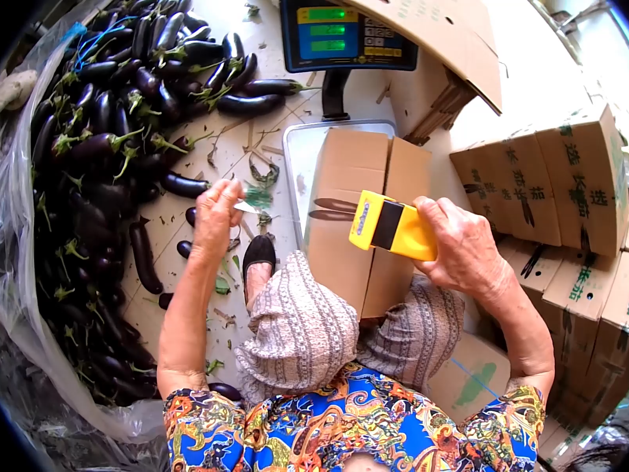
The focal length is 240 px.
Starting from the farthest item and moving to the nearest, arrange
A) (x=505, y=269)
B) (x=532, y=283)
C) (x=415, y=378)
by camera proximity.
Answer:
1. (x=532, y=283)
2. (x=415, y=378)
3. (x=505, y=269)

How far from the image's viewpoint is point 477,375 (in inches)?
22.80

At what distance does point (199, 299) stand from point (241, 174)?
39.3 centimetres

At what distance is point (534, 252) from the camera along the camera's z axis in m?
0.48

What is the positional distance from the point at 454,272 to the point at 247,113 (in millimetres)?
608

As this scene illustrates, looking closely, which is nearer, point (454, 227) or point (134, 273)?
point (454, 227)

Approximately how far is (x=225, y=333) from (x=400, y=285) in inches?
22.56

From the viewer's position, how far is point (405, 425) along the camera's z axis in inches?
8.42

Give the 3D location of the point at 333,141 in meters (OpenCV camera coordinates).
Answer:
(0.028, -0.144, 0.349)

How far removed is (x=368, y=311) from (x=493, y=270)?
201mm

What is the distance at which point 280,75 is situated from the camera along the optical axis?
604mm

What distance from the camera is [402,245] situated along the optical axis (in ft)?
0.87

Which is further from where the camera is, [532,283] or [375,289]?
[532,283]

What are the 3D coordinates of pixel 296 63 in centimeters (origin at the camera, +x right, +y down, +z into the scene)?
(-3.4, -28.6, 32.6)

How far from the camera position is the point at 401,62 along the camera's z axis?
0.34m

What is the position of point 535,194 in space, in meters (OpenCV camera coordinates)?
(0.537, -0.105, 0.398)

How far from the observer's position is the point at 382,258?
0.35 m

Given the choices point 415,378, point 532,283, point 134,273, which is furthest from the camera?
point 134,273

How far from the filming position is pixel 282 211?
64.9cm

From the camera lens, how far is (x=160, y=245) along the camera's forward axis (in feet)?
2.08

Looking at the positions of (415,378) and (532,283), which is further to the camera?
(532,283)

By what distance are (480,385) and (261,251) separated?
32.41 inches

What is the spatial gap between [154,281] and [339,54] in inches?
29.53
